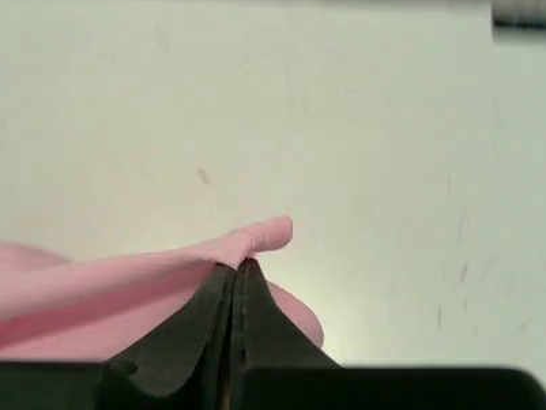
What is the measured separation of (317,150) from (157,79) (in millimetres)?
176

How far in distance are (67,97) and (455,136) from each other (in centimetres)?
37.5

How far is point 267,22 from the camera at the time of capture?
0.561 m

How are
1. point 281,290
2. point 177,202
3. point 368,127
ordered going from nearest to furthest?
point 281,290 → point 177,202 → point 368,127

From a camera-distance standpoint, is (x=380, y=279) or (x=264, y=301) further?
(x=380, y=279)

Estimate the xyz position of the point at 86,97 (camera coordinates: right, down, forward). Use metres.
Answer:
(-0.183, -0.105, 0.519)

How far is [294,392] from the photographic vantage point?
0.107ft

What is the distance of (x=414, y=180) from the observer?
48.1 centimetres

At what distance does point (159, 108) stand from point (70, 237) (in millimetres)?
150

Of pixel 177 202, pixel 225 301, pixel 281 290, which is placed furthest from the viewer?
pixel 177 202

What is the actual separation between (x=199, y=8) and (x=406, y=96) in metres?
0.237

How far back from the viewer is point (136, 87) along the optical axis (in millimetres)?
524

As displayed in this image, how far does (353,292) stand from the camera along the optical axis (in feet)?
1.426

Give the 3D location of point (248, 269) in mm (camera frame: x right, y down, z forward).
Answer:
(-6, 16, 136)

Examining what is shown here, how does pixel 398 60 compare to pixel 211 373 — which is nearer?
pixel 211 373

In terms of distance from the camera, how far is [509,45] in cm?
55.1

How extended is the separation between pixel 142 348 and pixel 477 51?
0.547 metres

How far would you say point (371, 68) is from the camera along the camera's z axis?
53.6 centimetres

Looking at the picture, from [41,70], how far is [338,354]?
39.9cm

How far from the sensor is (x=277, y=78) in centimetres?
53.0

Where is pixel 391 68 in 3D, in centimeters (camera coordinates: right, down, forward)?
(11.8, -13.6, 53.6)

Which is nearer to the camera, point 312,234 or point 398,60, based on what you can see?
point 312,234

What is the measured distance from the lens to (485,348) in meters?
0.416
